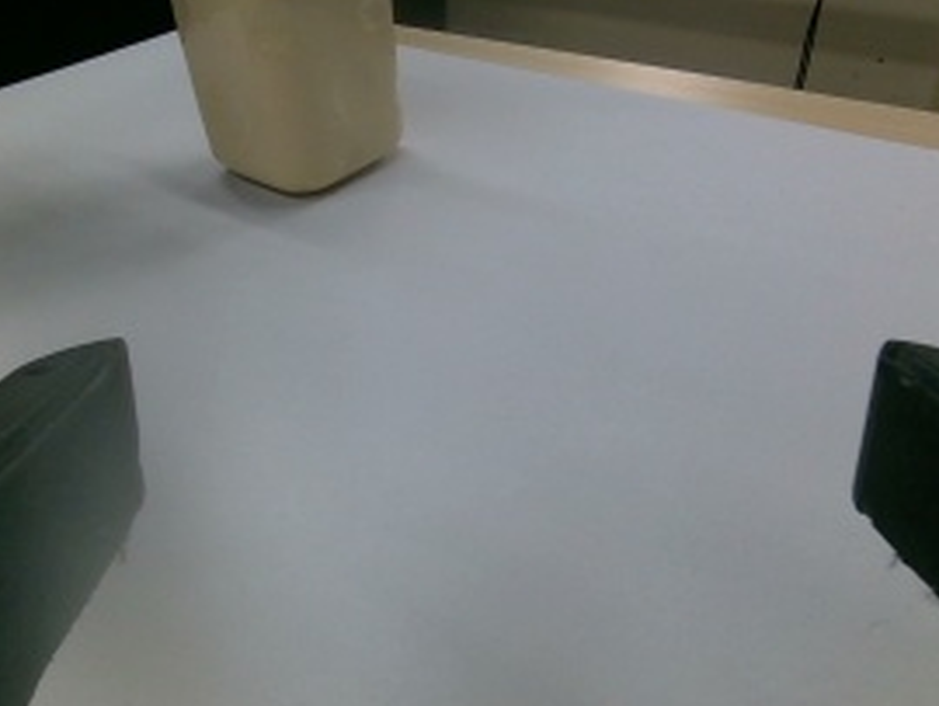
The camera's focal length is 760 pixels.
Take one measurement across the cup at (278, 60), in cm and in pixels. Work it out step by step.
Actual size ≈ 9.6 cm
Edges: (193, 81), (389, 34)
Size in pixels = √((389 − 193)² + (81 − 34)²) = 202 px
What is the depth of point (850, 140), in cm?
37.1
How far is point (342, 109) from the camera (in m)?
0.35
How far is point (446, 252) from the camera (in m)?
0.32
